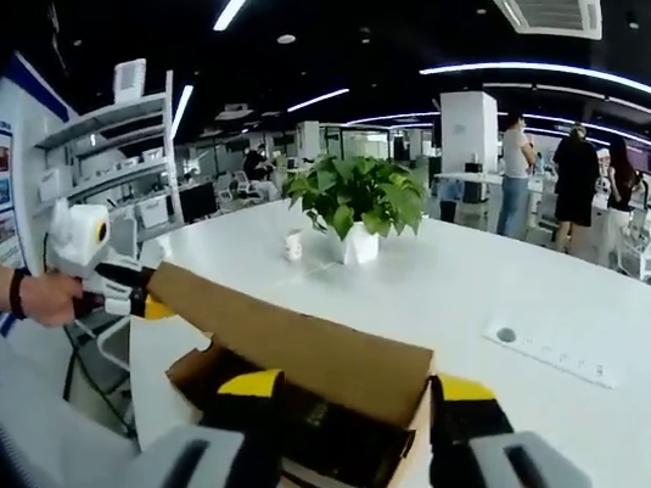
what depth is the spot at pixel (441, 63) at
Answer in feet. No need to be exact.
roughly 10 ft

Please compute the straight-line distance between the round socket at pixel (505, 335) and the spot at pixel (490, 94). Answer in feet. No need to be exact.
roughly 20 ft

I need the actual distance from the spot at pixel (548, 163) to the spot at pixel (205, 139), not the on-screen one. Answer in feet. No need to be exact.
roughly 28 ft

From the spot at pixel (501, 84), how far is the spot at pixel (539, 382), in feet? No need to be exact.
roughly 19 ft

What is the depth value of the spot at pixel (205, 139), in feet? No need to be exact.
roughly 18 ft

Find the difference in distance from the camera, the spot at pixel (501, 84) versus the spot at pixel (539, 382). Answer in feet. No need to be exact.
roughly 11 ft

